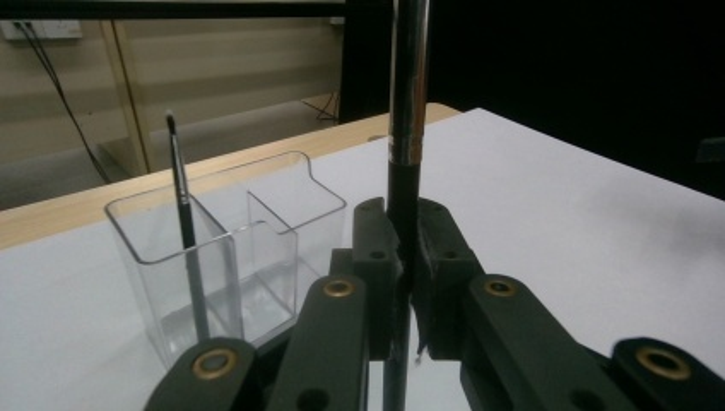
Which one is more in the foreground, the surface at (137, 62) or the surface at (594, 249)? the surface at (594, 249)
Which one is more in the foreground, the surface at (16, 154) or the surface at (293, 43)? the surface at (16, 154)
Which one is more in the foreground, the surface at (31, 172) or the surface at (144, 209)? the surface at (144, 209)
